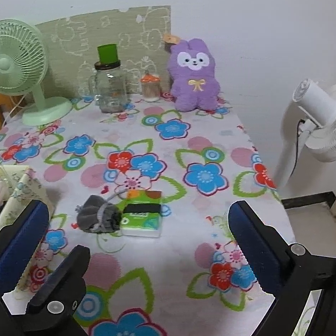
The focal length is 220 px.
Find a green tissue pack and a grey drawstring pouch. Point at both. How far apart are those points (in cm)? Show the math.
Green tissue pack: pixel (142, 214), depth ≈ 28.9 cm
Grey drawstring pouch: pixel (99, 216), depth ≈ 28.0 cm
Difference in the image plane ≈ 5.8 cm
Depth difference = 28.9 - 28.0 = 0.9 cm
Straight-line distance = √(difference in the image plane² + depth difference²) = √(5.8² + 0.9²) = 5.9 cm
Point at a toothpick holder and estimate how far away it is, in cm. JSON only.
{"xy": [151, 86], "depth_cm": 62.2}
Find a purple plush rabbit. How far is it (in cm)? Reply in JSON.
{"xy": [194, 76], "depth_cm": 55.1}
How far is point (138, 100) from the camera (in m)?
0.664
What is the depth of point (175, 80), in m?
0.584
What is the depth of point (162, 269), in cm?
24.1
